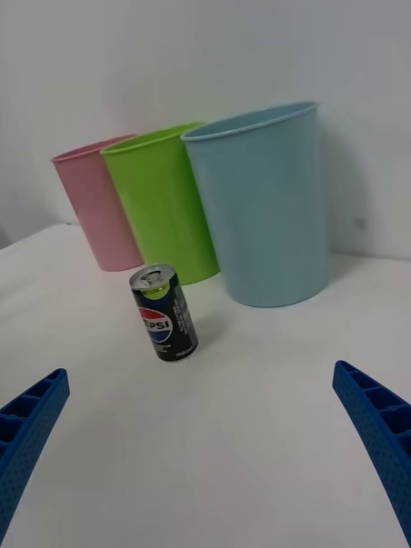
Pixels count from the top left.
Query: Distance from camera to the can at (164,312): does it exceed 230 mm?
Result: Yes.
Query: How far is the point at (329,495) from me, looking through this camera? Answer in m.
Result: 0.248 m.
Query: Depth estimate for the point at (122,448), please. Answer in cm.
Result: 32.3 cm.
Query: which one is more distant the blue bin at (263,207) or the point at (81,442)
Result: The blue bin at (263,207).
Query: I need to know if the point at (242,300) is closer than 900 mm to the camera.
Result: Yes.
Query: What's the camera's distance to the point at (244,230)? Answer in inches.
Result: 16.7 in.
